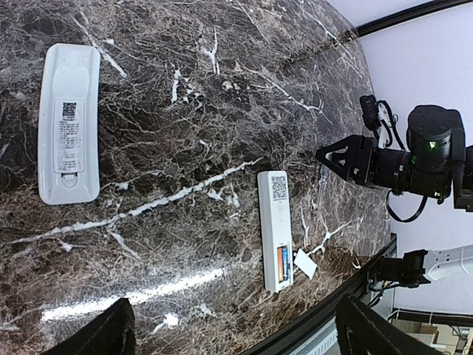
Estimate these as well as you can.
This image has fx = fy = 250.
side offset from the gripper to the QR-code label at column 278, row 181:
5 centimetres to the right
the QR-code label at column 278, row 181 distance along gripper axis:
21 centimetres
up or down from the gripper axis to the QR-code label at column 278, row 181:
down
